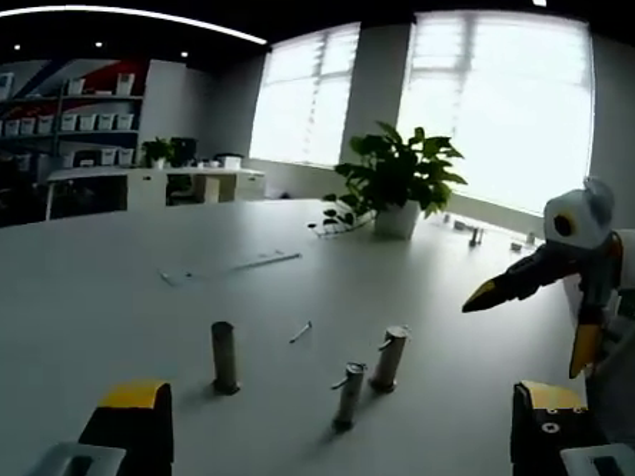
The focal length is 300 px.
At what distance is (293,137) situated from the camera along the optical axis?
11.936 ft

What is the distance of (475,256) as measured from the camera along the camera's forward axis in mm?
856

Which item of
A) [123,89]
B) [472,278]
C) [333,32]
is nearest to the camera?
[472,278]

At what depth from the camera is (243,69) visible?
13.971 feet

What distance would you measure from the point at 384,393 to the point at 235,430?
14.5 centimetres

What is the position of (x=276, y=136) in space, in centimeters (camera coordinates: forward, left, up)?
(384.4, 54.8, 135.0)

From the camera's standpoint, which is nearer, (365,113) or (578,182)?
(578,182)

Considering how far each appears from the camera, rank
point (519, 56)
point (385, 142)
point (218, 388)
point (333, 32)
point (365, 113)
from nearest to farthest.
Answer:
1. point (218, 388)
2. point (385, 142)
3. point (519, 56)
4. point (365, 113)
5. point (333, 32)

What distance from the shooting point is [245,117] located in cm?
428.1

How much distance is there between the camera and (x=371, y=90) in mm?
2731

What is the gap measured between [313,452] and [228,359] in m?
0.103

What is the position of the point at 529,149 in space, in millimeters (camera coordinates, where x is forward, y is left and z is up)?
(1849, -1622, 720)

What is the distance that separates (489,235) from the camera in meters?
1.318

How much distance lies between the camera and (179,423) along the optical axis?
18.9 cm

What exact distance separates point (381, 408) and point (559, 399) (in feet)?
0.646

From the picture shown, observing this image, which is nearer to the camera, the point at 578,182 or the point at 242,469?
the point at 242,469

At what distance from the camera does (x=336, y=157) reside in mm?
3208

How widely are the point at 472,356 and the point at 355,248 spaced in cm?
45.4

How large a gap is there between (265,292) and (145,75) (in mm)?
5455

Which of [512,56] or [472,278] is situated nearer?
[472,278]

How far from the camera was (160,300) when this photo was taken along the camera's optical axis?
14.54 inches

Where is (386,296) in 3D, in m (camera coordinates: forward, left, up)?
(0.487, -0.115, -0.097)

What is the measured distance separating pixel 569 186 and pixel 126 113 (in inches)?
223.53
